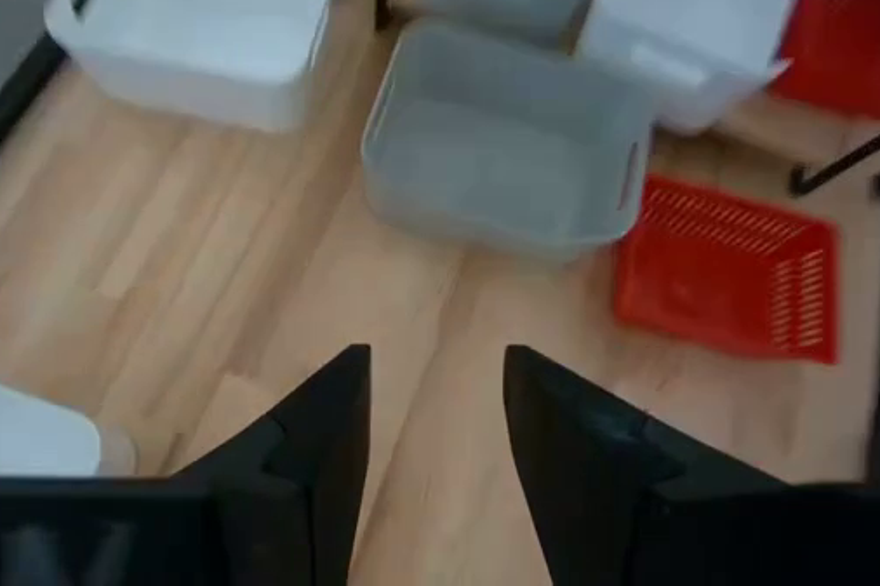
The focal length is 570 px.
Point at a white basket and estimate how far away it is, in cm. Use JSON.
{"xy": [508, 131], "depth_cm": 49.1}
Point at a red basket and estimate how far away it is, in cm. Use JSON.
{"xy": [726, 266], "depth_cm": 46.2}
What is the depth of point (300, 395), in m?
0.08
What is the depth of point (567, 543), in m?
0.08
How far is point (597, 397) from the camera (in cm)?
8.2
